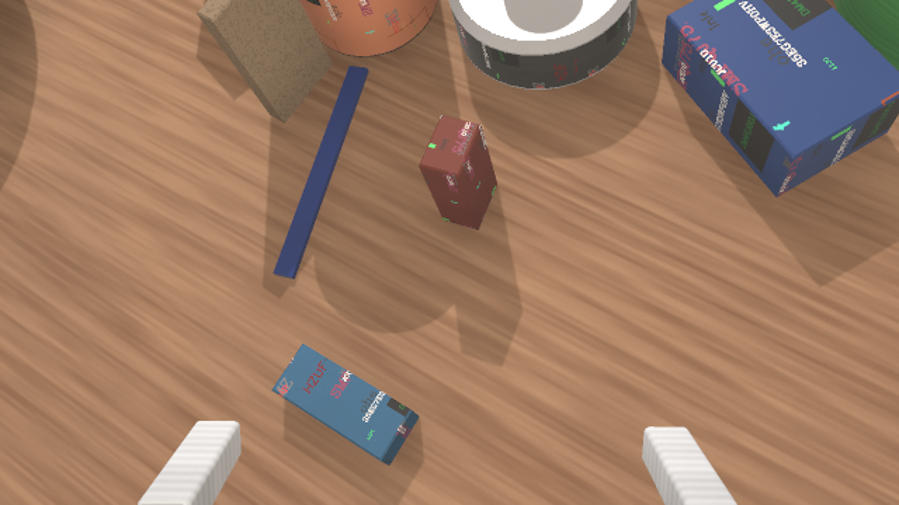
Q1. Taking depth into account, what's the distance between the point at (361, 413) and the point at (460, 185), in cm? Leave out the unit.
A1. 9.6

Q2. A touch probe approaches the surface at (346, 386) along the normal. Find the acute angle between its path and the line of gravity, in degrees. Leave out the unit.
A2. 0

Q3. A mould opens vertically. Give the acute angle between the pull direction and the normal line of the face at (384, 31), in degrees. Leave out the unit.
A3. 90

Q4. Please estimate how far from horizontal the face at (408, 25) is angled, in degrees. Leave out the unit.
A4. 90

